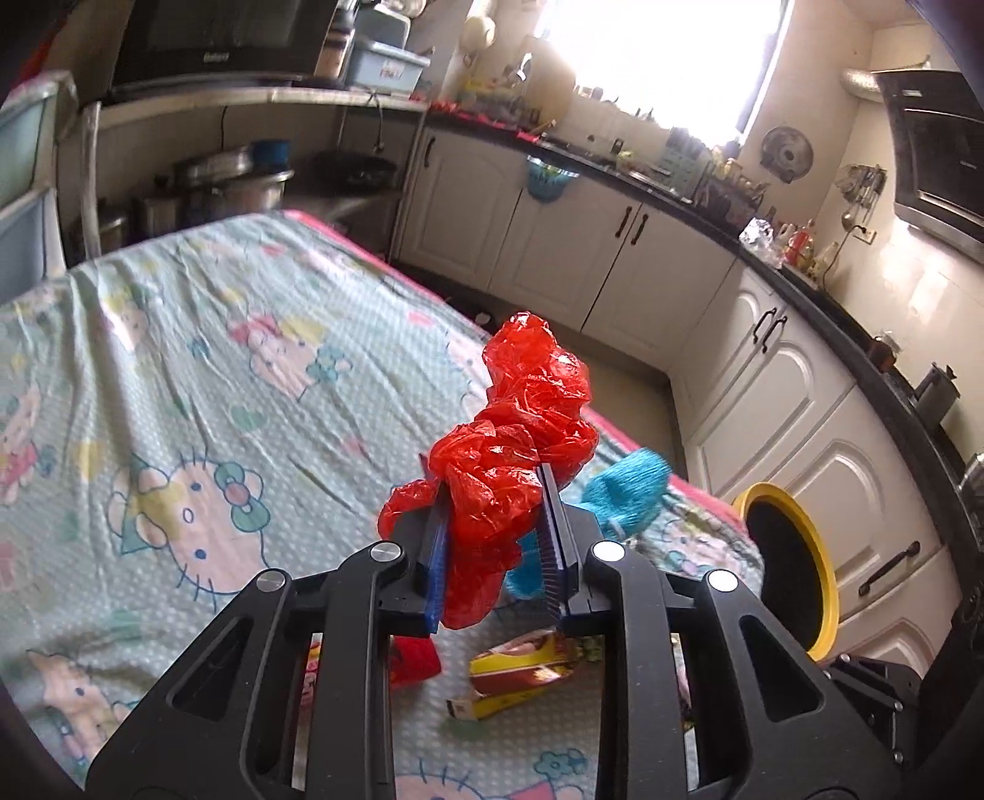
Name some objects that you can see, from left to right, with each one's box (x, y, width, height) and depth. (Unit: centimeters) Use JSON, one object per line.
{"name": "metal pot", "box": [174, 145, 79, 43], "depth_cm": 57.9}
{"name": "metal pot", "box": [204, 170, 90, 51], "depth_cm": 61.0}
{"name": "metal pot lid", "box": [216, 169, 79, 21], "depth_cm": 60.6}
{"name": "blue cloth", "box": [505, 449, 167, 150], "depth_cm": 23.7}
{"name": "blue plastic basket", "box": [527, 156, 52, 48], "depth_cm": 110.9}

